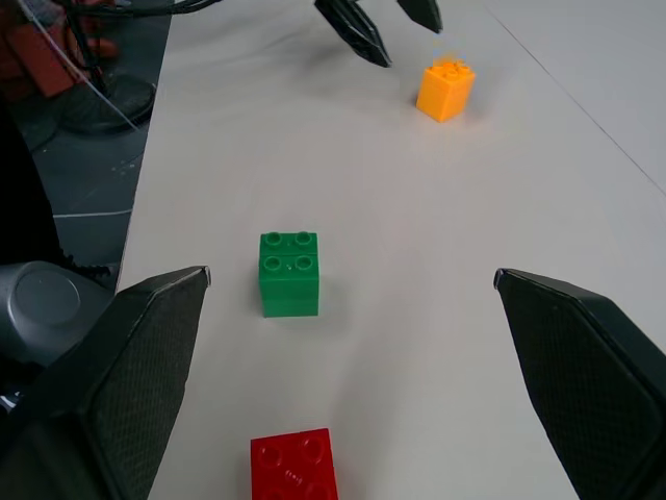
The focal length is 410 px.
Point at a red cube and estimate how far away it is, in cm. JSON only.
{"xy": [295, 464], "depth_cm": 14.6}
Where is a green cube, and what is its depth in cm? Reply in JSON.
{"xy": [288, 271], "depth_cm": 19.8}
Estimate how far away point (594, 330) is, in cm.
6.6
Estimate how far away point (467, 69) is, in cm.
31.9
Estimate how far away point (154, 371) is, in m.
0.070
